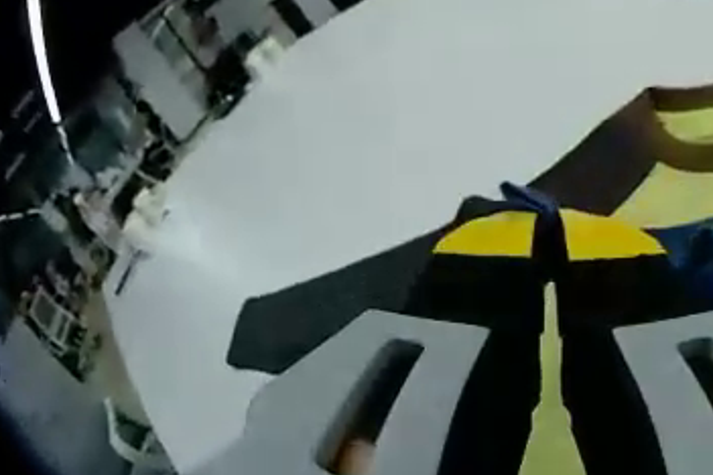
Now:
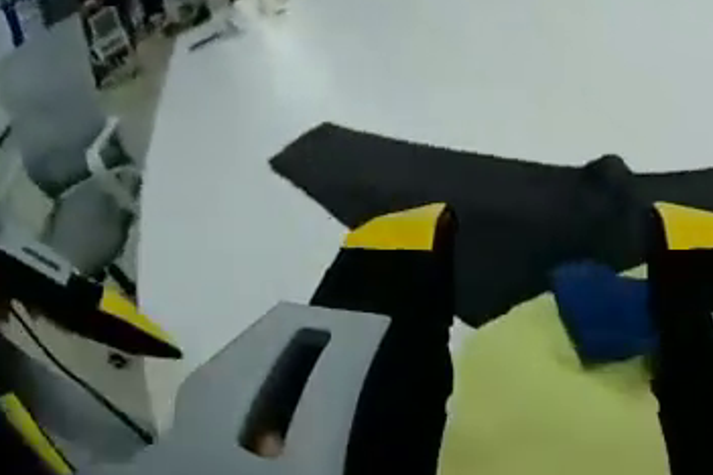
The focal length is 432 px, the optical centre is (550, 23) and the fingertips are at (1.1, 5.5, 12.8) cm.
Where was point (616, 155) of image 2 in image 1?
[479, 193]
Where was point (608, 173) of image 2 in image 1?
[481, 211]
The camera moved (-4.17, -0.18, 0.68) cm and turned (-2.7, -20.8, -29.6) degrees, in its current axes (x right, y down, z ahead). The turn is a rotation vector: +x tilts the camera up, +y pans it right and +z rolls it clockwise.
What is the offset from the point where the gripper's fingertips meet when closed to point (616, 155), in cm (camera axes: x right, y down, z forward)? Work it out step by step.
In image 1: (479, 193)
Lens distortion: too large to triangulate
Estimated depth ≈ 28.2 cm
Right of the camera ≈ 4.5 cm
Down from the camera ≈ 9.0 cm
Offset = (right, down, depth) - fingertips = (4.5, 9.0, 28.2) - (1.1, 5.5, 12.8) = (3.4, 3.5, 15.4) cm
Between the fingers? no
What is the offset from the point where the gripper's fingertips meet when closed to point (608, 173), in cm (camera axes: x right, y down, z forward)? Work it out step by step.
In image 1: (481, 211)
Lens distortion: too large to triangulate
Estimated depth ≈ 27.0 cm
Right of the camera ≈ 3.8 cm
Down from the camera ≈ 9.9 cm
Offset = (right, down, depth) - fingertips = (3.8, 9.9, 27.0) - (1.1, 5.5, 12.8) = (2.7, 4.4, 14.2) cm
Between the fingers? no
